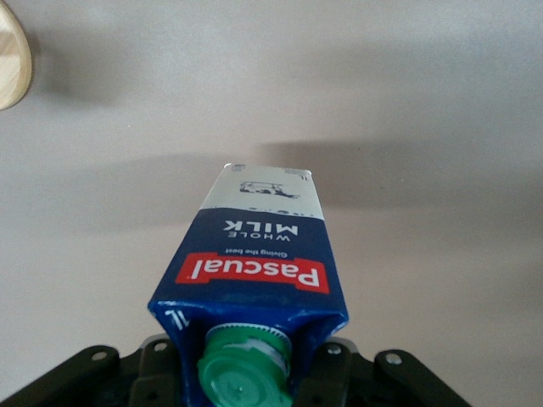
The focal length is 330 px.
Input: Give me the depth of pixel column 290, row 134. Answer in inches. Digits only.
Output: 14.8
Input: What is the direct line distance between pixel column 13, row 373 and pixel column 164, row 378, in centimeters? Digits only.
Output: 64.4
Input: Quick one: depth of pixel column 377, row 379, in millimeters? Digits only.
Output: 106
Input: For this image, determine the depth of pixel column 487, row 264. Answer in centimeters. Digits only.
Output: 44.8
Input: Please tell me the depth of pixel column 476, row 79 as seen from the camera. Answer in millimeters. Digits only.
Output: 350
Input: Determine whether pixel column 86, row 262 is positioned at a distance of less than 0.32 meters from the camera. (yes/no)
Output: no
